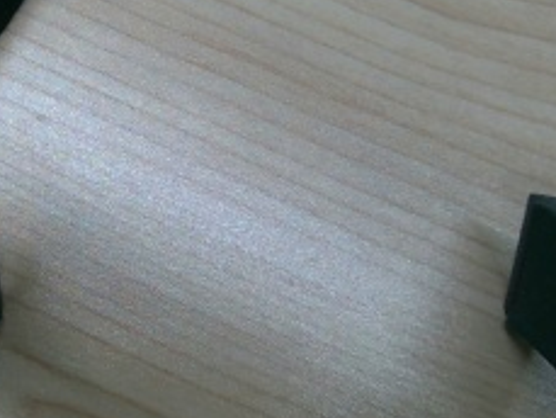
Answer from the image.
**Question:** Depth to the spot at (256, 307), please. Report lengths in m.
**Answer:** 0.098 metres.

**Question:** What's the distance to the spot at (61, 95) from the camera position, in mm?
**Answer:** 103 millimetres.

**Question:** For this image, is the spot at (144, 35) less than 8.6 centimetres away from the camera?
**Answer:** Nope.

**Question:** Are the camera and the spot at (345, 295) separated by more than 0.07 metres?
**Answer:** Yep.

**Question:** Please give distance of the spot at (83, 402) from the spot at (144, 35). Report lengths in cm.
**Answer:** 7.3 centimetres.

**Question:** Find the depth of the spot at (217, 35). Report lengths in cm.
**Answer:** 11.1 centimetres.

